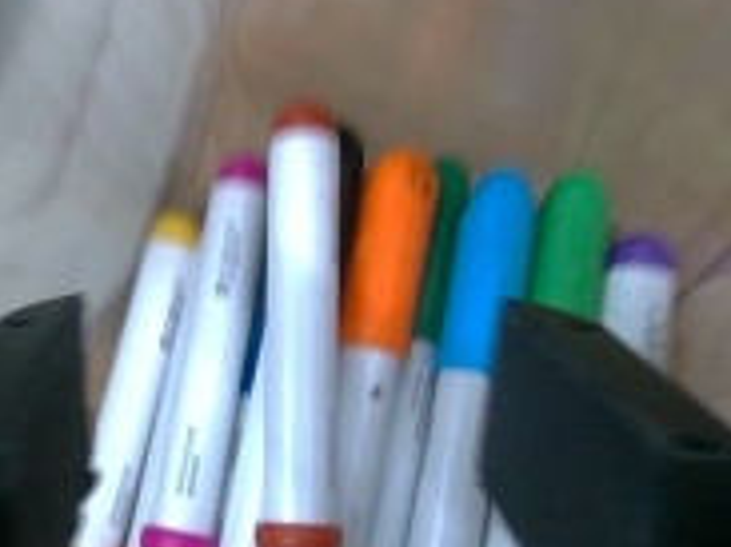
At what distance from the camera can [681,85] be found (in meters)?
0.239

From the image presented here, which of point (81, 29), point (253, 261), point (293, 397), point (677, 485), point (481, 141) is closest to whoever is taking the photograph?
point (677, 485)

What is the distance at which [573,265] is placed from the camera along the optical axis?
0.670 feet

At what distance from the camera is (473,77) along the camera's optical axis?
24.6 cm

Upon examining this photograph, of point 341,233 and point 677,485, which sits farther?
point 341,233

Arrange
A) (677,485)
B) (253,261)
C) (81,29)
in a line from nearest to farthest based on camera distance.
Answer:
(677,485)
(253,261)
(81,29)

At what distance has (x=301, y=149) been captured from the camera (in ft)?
0.629

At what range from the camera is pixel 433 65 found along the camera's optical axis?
24.8 centimetres

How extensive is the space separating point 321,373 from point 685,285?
0.305ft

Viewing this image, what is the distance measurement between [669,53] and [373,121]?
7.5 centimetres

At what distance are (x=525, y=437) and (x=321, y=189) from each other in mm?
104

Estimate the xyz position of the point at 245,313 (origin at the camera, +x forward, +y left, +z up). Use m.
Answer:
(0.206, 0.029, -0.010)

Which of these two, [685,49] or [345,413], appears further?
[685,49]

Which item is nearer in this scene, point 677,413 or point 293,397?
point 677,413

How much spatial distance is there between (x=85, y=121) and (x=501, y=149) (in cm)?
11.8

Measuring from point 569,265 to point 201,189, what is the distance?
0.329 ft

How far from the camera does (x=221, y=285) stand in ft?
0.676

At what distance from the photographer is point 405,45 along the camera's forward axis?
0.251 m

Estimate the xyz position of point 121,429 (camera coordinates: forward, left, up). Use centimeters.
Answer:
(20.9, 6.1, -3.9)

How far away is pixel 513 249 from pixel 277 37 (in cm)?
10.3

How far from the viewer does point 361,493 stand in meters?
0.186

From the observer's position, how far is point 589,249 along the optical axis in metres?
0.206

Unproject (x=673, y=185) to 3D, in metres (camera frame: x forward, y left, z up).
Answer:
(0.231, -0.073, 0.021)
